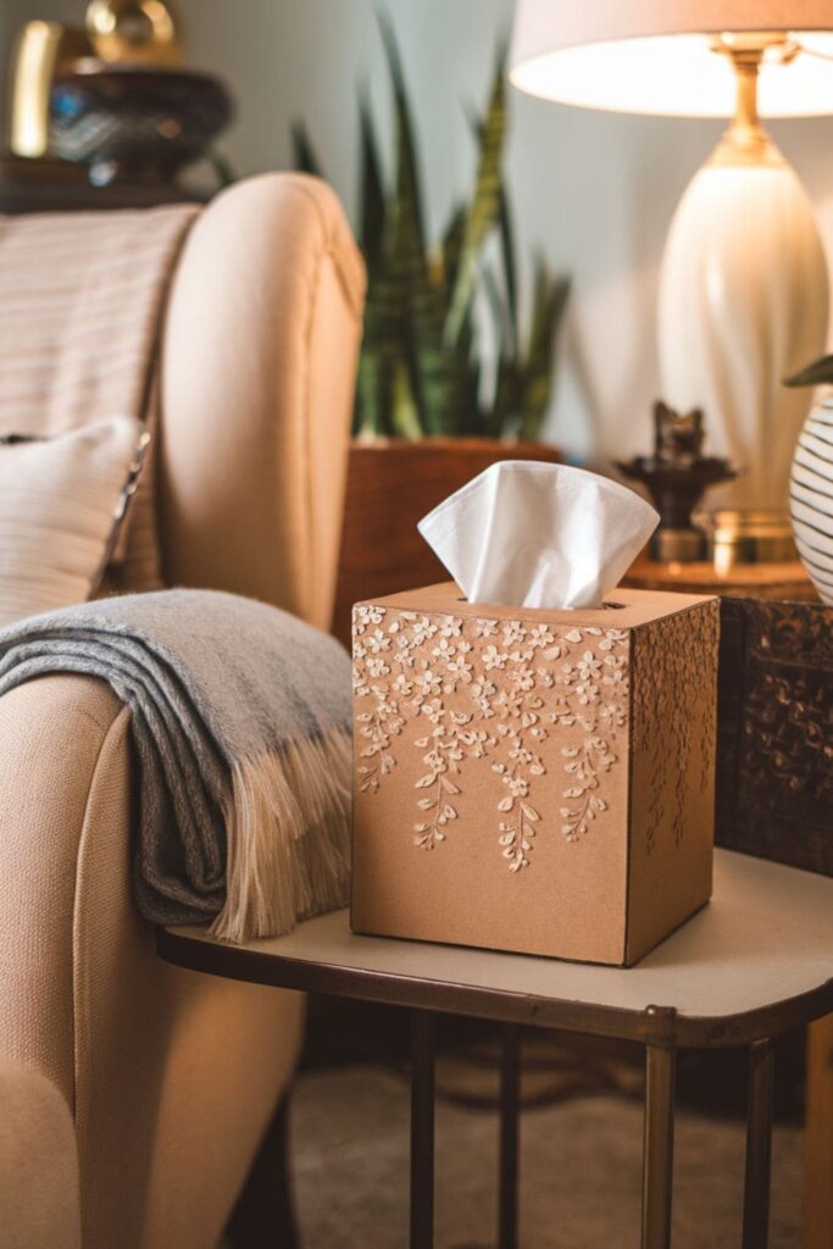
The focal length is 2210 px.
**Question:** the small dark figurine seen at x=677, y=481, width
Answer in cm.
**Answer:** I'd say 8 cm.

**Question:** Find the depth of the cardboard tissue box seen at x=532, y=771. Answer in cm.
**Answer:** Around 99 cm.

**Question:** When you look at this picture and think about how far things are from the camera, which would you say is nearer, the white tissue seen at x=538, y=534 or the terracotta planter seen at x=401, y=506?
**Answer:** The white tissue is the nearer one.

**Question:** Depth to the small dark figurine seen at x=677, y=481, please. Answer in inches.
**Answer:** It's about 56 in away.

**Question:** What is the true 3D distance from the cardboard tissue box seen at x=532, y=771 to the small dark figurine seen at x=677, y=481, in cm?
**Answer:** Straight line: 47 cm.

